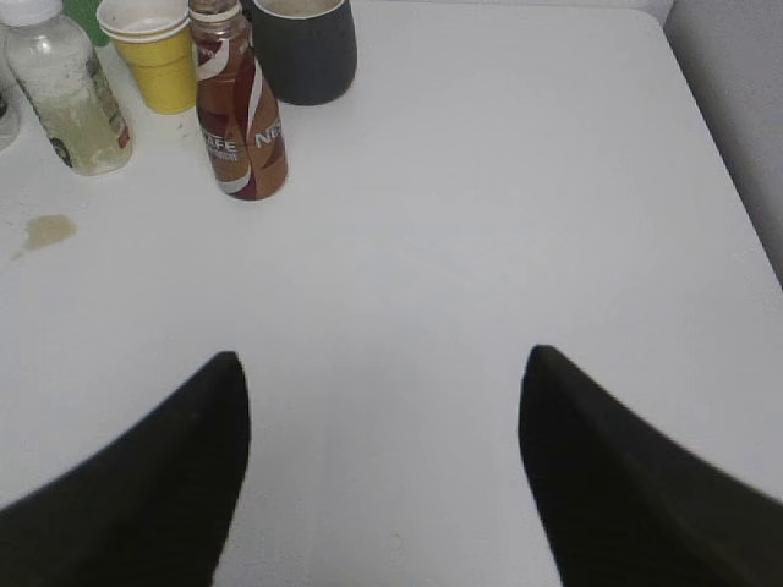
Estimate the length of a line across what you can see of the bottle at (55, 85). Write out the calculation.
Physical size ≈ 5.2 cm
Edges: (28, 97), (100, 66)
Size in the image = √((100 - 28)² + (97 - 66)²) = 78 px
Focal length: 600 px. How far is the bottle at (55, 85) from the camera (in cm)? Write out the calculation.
Depth = focal length × physical size / size in the image = 600 × 5.2 / 78 = 40.0 cm
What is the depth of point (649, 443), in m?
0.084
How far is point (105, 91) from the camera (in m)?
0.443
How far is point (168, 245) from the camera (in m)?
0.433
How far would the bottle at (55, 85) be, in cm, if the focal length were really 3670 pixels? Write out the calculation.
Depth = focal length × physical size / size in the image = 3670 × 5.2 / 78 = 244.7 cm
